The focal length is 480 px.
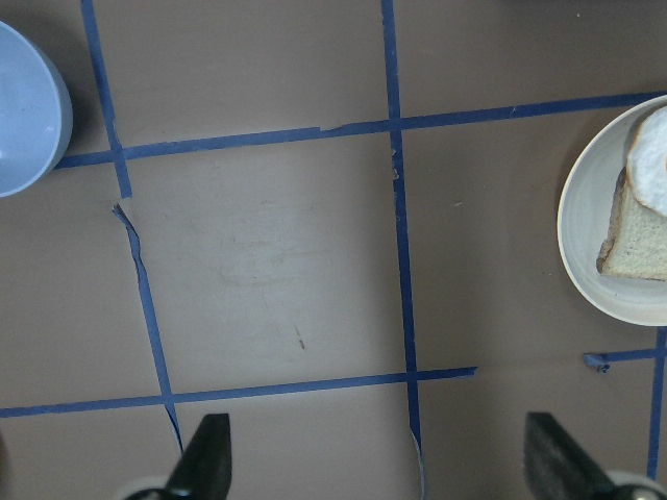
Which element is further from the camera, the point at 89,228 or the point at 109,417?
the point at 109,417

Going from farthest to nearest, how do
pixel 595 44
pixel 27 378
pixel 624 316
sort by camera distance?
pixel 27 378 > pixel 624 316 > pixel 595 44

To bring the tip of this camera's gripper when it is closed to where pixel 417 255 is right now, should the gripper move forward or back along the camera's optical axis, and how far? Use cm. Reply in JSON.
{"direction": "forward", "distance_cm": 28.0}

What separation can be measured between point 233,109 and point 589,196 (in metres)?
0.32

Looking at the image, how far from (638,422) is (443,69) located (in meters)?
0.40

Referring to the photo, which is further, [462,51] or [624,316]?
[624,316]

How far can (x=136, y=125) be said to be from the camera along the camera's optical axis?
0.41m

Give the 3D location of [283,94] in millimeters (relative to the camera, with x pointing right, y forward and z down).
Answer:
(-44, 405, -132)

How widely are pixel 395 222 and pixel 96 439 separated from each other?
0.37 meters

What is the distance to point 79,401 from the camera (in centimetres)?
47.6

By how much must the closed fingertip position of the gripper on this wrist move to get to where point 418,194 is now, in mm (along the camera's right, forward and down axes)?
(60, 265, -108)

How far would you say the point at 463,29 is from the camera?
0.39m

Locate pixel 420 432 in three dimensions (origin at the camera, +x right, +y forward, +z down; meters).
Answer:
(0.085, 0.485, 0.182)

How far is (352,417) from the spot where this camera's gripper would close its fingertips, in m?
0.34

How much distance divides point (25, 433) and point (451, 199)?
478 millimetres

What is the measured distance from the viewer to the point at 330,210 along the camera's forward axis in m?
0.43

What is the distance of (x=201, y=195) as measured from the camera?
0.43 metres

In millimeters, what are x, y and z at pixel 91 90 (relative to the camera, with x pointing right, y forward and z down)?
(-205, 404, -136)

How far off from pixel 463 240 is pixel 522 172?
0.08 m

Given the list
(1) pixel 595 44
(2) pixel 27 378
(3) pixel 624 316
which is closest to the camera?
(1) pixel 595 44

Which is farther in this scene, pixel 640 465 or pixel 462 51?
pixel 640 465

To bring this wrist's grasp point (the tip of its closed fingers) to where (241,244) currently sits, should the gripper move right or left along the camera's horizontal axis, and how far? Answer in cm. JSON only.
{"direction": "left", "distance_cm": 9.8}

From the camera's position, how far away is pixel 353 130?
1.353 feet

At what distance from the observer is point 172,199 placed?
42.7cm

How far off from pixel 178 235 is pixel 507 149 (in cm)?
29.9

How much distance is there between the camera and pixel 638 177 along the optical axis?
1.303ft

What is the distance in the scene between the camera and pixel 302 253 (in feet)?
1.44
